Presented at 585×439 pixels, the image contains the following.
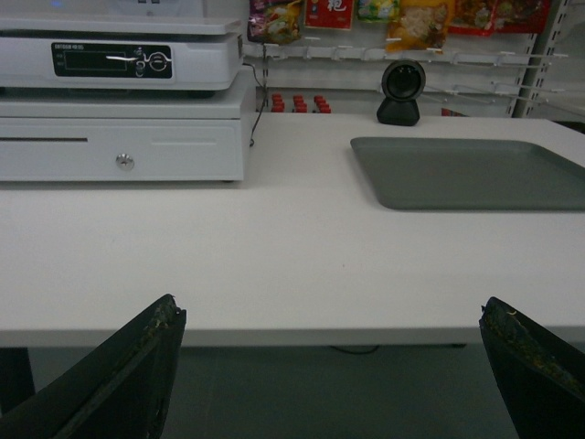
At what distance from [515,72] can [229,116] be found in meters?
1.236

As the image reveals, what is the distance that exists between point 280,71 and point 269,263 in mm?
1060

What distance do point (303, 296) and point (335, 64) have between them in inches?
43.94

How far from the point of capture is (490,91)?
128.2 cm

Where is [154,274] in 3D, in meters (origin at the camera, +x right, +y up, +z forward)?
(-0.132, -0.044, 0.335)

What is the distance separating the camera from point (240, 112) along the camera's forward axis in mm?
449

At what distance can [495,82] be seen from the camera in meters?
1.272

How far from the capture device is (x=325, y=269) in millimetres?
348

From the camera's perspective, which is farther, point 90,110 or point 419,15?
point 419,15

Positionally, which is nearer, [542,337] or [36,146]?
[542,337]

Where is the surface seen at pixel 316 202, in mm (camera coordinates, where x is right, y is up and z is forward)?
(23, 32, 474)

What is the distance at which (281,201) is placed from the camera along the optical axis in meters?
0.473

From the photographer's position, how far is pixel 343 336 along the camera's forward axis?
0.286 meters

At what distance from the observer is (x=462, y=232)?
417 millimetres

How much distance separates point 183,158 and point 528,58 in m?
1.305

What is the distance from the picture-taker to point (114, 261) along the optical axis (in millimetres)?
352

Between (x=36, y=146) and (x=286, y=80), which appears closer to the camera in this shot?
(x=36, y=146)

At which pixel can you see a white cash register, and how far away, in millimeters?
[123,100], 441 millimeters
